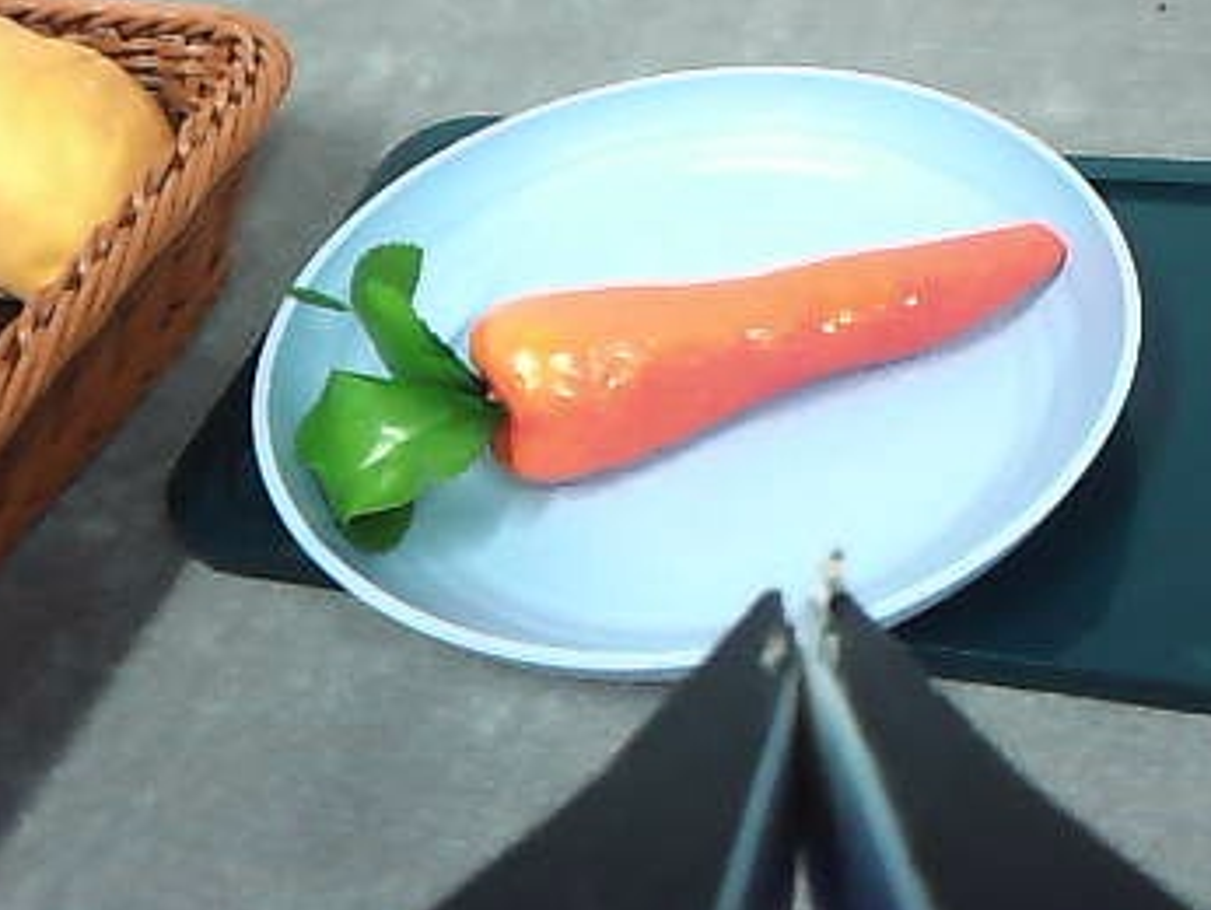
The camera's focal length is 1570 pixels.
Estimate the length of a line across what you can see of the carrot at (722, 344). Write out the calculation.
Physical size ≈ 13.5 cm
Endpoints: (497, 401), (1061, 260)
Apparent size = √((1061 - 497)² + (401 - 260)²) = 581 px
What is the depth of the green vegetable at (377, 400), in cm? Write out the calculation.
Physical size ≈ 4.1 cm
Endpoints: (295, 441), (458, 361)
Apparent size = √((458 - 295)² + (441 - 361)²) = 182 px
Distance = focal length × physical size / apparent size = 1570 × 4.1 / 182 = 35.4 cm
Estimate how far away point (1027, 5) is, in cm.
49.3
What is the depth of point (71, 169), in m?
0.373
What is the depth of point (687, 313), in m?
0.342
